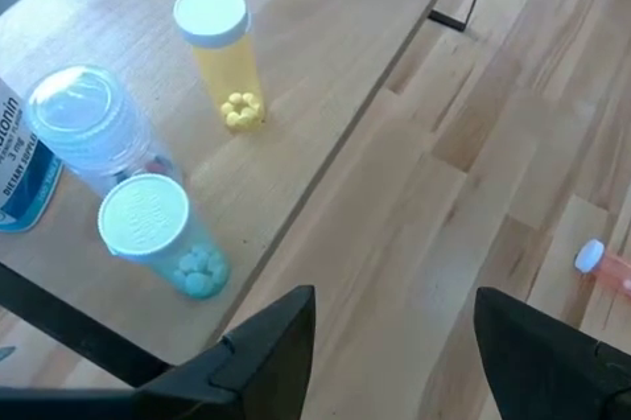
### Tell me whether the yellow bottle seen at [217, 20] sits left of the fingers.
yes

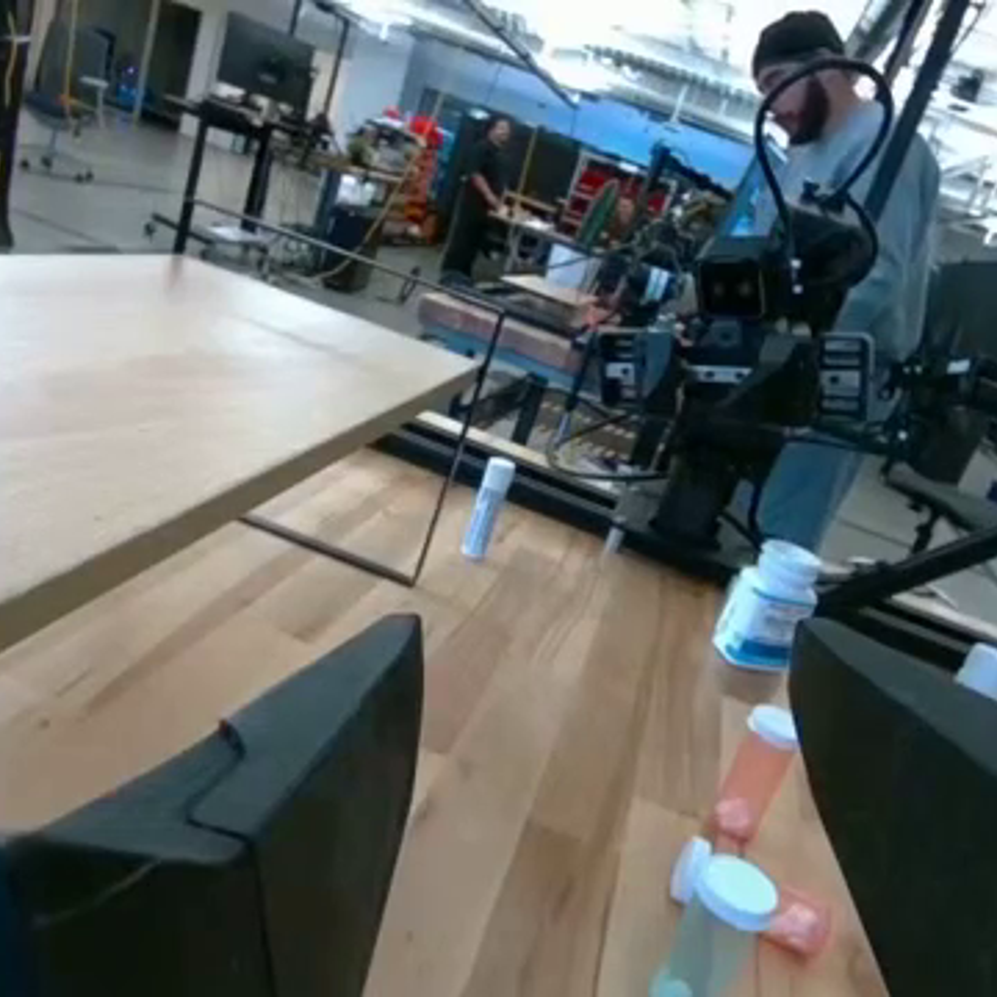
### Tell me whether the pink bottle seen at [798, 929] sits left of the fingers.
no

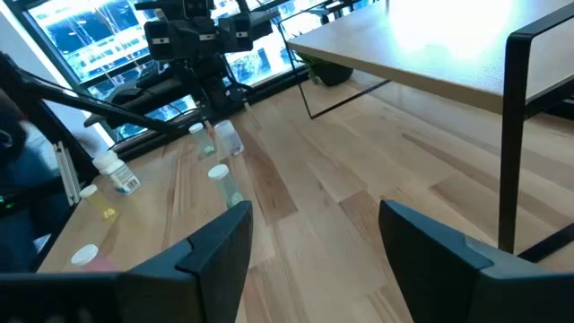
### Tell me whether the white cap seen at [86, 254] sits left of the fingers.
yes

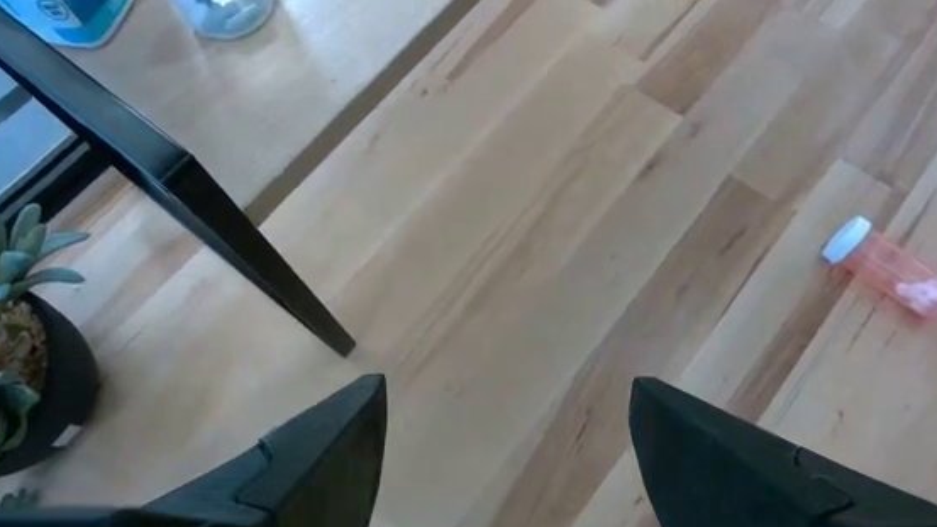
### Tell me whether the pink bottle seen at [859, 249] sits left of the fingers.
no

